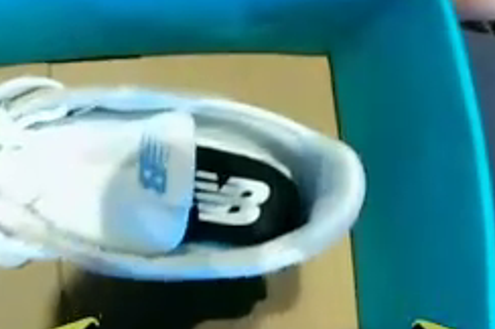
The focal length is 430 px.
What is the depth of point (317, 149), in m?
0.200
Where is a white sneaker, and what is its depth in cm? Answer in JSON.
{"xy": [118, 179], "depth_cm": 17.9}
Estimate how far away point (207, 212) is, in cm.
24.0
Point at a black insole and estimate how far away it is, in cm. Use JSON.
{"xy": [244, 200], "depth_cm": 24.7}
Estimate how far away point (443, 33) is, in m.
0.204
